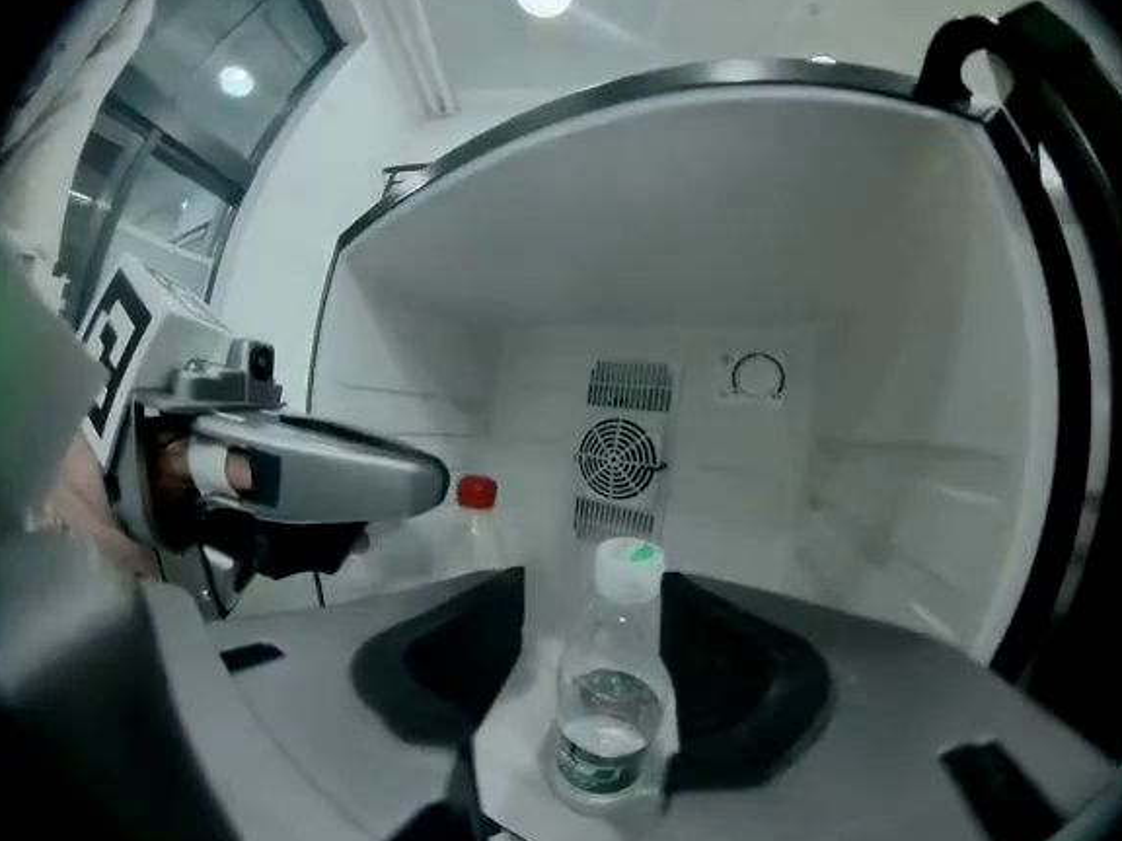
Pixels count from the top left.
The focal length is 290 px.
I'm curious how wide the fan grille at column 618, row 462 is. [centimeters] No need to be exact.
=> Roughly 8 centimeters
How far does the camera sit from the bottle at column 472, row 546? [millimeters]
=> Roughly 207 millimeters
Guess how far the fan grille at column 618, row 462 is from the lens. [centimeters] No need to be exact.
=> Roughly 29 centimeters
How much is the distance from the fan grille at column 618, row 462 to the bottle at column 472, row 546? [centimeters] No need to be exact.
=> Roughly 15 centimeters
